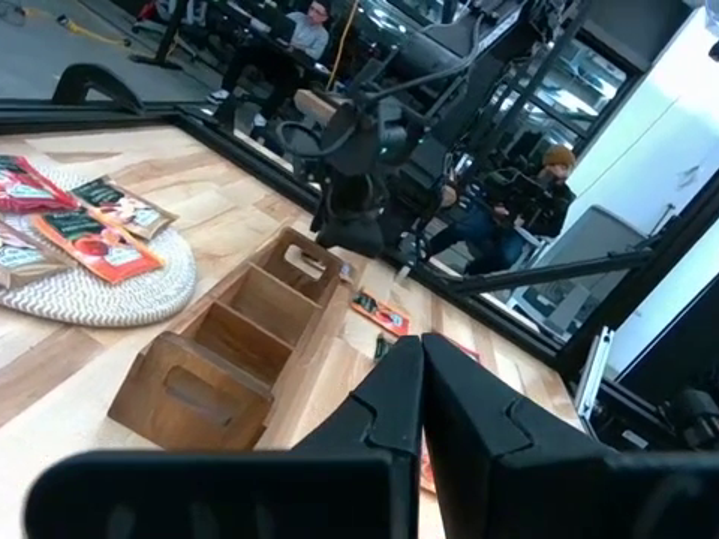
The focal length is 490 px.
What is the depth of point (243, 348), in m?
0.331
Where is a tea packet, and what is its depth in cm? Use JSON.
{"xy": [128, 210], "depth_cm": 42.4}
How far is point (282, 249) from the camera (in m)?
0.466
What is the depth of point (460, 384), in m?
0.079
